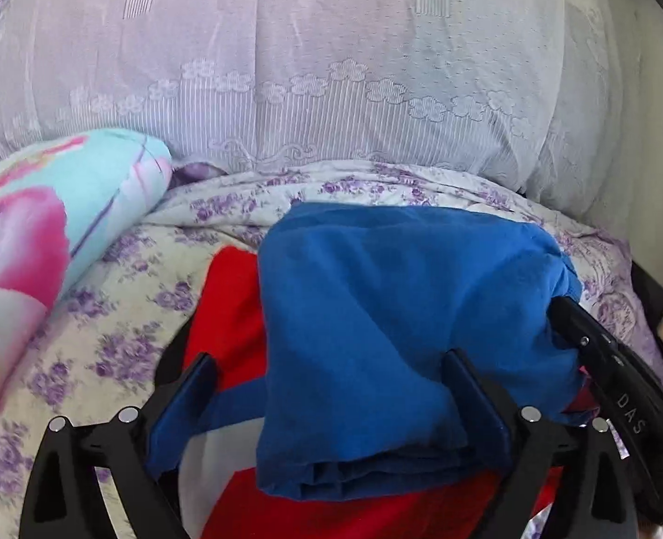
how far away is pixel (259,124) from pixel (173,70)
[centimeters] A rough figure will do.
17 cm
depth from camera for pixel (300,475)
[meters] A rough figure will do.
0.07 m
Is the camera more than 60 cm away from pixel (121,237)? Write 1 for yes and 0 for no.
0
